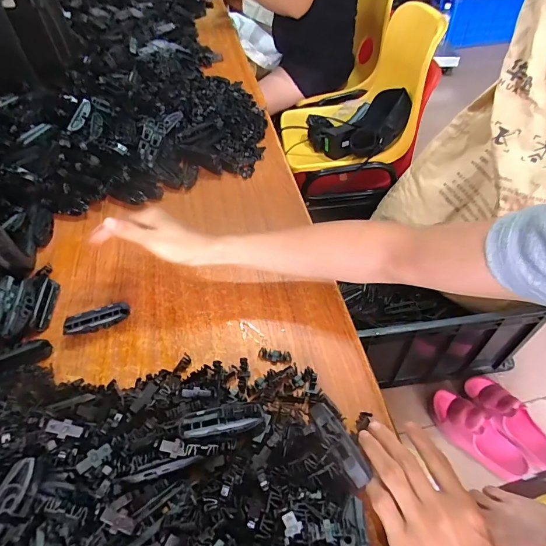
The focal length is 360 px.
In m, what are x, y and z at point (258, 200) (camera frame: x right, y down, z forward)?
(-0.023, -0.114, 0.564)

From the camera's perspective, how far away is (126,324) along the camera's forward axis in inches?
16.96

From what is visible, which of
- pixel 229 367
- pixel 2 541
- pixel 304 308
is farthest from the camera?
pixel 304 308

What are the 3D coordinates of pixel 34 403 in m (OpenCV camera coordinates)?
(-0.213, 0.117, 0.334)

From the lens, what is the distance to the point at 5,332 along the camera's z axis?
0.405m

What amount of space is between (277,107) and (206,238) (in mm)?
960

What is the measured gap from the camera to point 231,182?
596 mm

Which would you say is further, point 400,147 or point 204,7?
point 204,7

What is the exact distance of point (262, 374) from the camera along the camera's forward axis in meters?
0.381

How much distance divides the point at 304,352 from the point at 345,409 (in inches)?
2.83

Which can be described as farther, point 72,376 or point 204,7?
point 204,7

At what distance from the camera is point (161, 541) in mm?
260

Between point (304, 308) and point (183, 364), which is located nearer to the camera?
point (183, 364)

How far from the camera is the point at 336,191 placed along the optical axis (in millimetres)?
980

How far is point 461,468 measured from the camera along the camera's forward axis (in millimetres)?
838

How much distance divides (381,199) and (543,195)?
0.401m

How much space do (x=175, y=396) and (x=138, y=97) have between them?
61.6 cm

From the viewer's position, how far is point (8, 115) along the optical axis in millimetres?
661

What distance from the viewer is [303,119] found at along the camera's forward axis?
1107mm

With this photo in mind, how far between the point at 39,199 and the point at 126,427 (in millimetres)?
424

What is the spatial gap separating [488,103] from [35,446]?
967 millimetres

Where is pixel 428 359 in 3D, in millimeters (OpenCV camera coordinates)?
(409, 225, 950)

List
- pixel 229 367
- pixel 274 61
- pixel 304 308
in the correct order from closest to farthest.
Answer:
pixel 229 367, pixel 304 308, pixel 274 61
